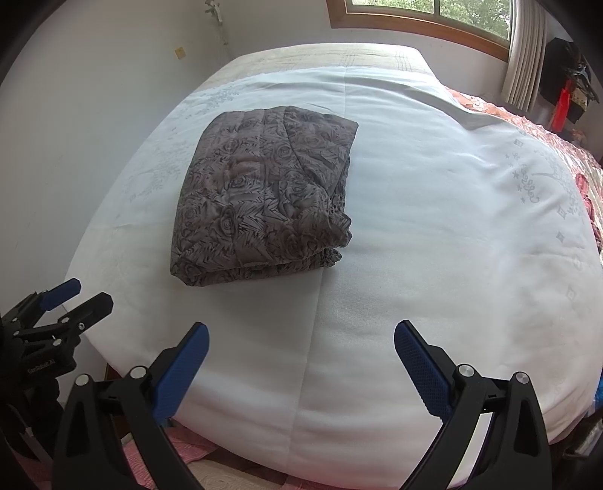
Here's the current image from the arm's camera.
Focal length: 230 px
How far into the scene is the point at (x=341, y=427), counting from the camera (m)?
0.20
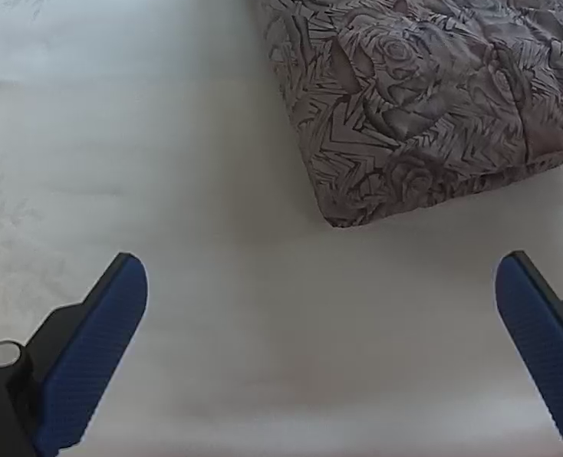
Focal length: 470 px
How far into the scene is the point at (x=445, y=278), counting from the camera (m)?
0.26
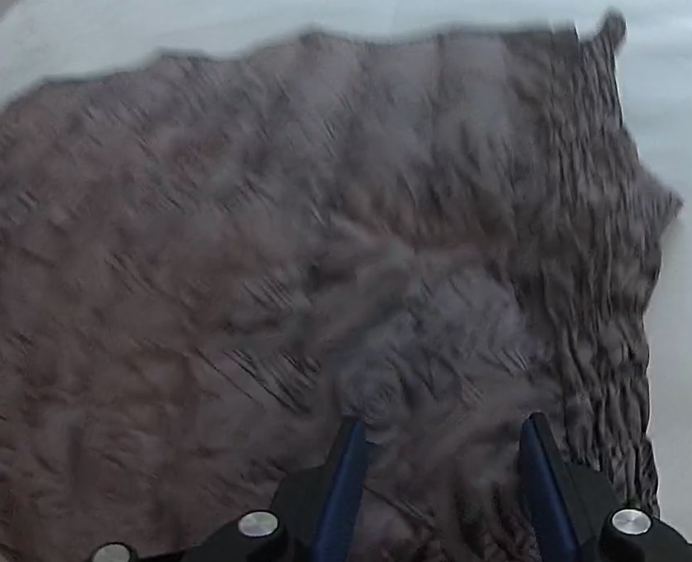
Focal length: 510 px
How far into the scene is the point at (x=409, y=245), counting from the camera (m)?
0.17
